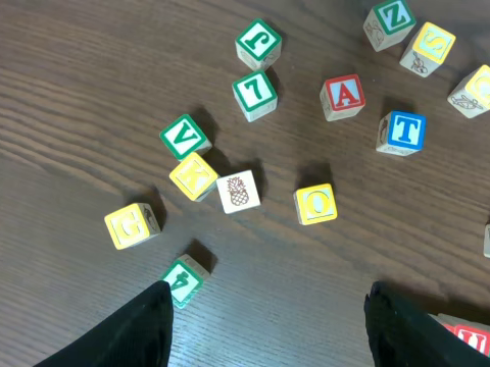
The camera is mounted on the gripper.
Fingertips to the yellow block near (193, 176): how far in metres? -> My estimate: 0.193 m.
On which side, left or right, of the fingers is the yellow-faced cube near (312, 198)? -> I'd say right.
The yellow-faced cube near (312, 198): still ahead of the fingertips after they advance 0.1 m in the direction they face? Return a boolean. -> true
